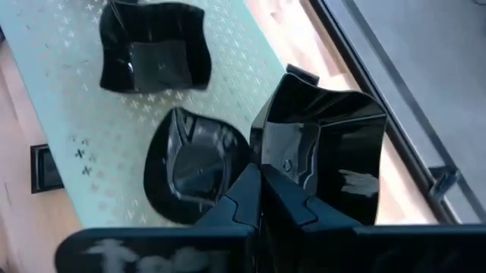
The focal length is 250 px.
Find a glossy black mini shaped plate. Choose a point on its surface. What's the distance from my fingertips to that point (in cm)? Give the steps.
Where the fingertips would meet: pixel (265, 178), depth ≈ 10.9 cm
Glossy black mini shaped plate: pixel (156, 52), depth ≈ 23.9 cm
Forward = object depth - fingertip depth = 23.9 - 10.9 = 13.0 cm
Right of the fingertips ≈ -9.3 cm
Down from the fingertips ≈ -9.9 cm
Straight-line distance = √(forward² + right² + down²) = √(13.0² + (-9.3)² + (-9.9)²) = 18.8 cm
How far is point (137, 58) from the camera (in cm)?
23.2
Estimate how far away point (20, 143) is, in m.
0.33
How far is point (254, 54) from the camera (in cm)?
26.4
